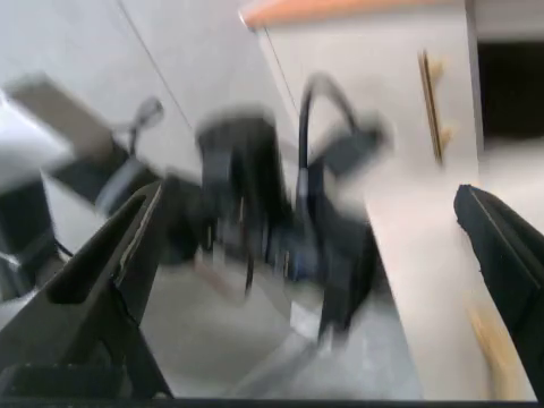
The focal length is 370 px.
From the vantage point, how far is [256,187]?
0.884ft

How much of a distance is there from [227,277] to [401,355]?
466mm

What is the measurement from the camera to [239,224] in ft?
0.95

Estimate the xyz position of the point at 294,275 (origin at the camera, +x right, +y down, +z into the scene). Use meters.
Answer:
(0.017, 0.054, 0.278)

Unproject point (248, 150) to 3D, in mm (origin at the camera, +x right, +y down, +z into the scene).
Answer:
(-16, -38, 260)

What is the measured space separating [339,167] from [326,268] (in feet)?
0.24

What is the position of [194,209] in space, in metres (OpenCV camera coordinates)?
(-0.061, 0.004, 0.296)

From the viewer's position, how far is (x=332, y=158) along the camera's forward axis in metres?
0.27

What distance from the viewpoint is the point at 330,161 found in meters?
0.27

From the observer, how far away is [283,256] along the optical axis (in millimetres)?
281

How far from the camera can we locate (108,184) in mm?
293

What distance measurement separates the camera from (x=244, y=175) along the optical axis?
26.4 cm

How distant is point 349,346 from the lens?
0.96 meters

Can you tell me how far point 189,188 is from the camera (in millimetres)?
311
